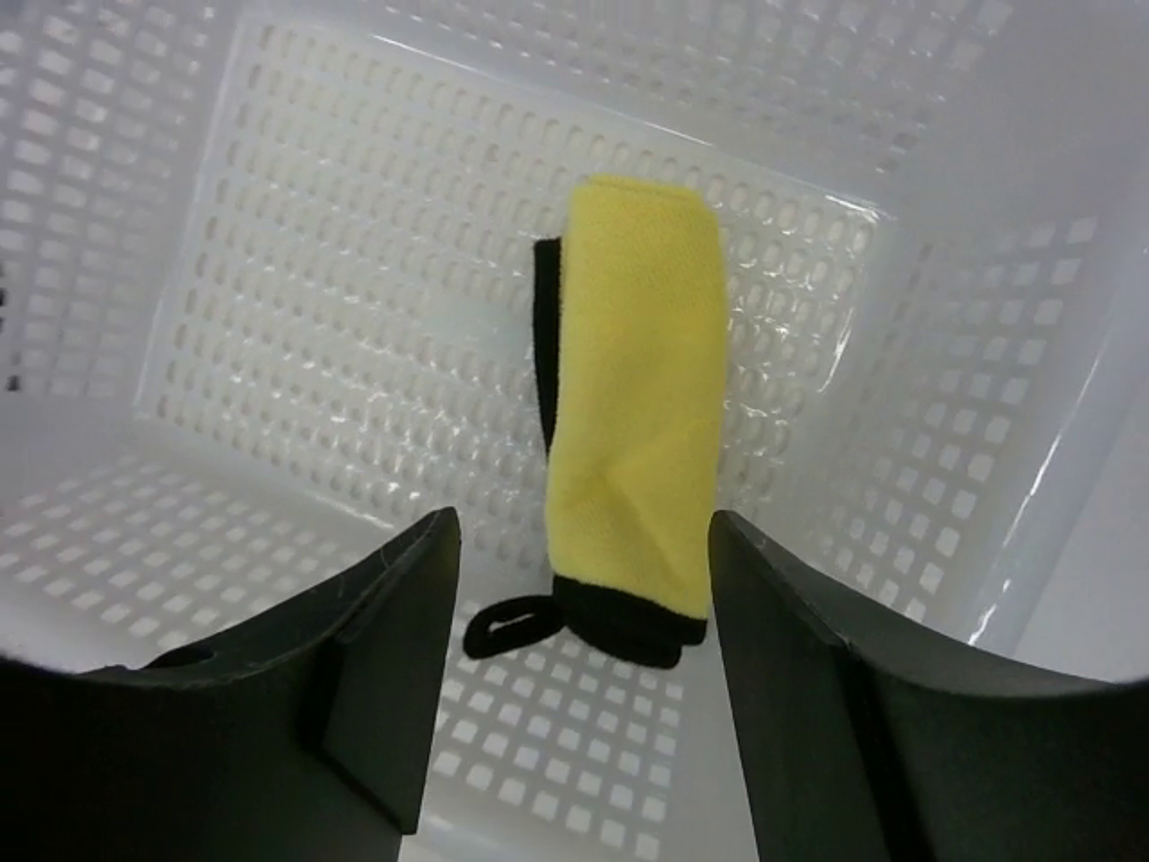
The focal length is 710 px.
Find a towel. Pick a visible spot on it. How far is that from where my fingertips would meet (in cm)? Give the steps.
Where the fingertips would meet: pixel (582, 527), depth ~ 14.9 cm
Towel: pixel (632, 286), depth ~ 21.8 cm
Ahead = object depth - fingertip depth = 21.8 - 14.9 = 6.9 cm
Right of the fingertips ~ 1.5 cm
Down from the fingertips ~ -6.6 cm
Distance = sqrt(ahead**2 + right**2 + down**2) = sqrt(6.9**2 + 1.5**2 + (-6.6)**2) = 9.7 cm
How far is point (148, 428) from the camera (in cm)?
29.7
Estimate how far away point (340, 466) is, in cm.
28.7
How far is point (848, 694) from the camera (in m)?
0.071
